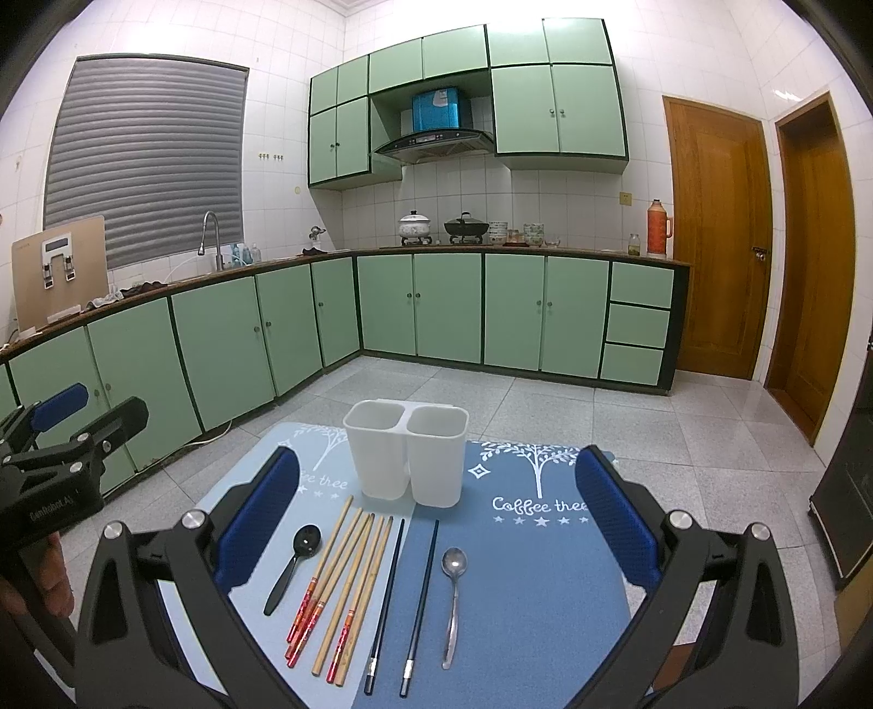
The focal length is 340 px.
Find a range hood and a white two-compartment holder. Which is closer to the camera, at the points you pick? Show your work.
Range hood: pixel (425, 146), depth ≈ 189.7 cm
White two-compartment holder: pixel (401, 444), depth ≈ 39.2 cm
Depths: 39.2 < 189.7
Answer: white two-compartment holder
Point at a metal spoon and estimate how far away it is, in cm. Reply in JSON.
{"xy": [453, 559], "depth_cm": 33.1}
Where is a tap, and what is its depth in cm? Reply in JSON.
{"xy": [219, 264], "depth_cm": 166.5}
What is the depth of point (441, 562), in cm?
33.2
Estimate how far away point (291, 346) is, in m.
1.811
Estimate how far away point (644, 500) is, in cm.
7.6
